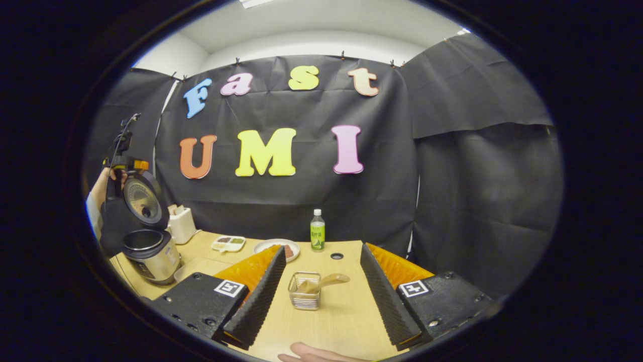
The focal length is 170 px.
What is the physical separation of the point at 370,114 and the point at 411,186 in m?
0.544

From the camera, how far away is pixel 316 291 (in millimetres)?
310

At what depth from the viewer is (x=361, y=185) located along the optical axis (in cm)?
89.0

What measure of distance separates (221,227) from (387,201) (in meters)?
1.039

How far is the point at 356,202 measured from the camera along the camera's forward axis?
0.895 meters

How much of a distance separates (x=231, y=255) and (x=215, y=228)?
1.292 ft

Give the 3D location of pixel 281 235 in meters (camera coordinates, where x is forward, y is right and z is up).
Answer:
(0.886, -0.236, -0.339)

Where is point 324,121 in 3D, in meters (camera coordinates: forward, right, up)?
(0.871, 0.016, 0.414)

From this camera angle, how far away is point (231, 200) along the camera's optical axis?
846 millimetres

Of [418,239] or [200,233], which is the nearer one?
[200,233]

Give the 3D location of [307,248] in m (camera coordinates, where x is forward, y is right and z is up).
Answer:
(0.695, -0.065, -0.337)

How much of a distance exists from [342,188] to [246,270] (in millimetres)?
814

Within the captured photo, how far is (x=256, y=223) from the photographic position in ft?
2.841

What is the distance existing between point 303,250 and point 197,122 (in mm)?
1126

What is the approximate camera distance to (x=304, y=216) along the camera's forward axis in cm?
88.9

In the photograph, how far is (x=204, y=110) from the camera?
0.772 metres

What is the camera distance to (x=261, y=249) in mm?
636

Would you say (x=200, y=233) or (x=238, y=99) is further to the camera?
(x=238, y=99)

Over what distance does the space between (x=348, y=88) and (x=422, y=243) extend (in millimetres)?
1177

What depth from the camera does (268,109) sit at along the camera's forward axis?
33.41 inches
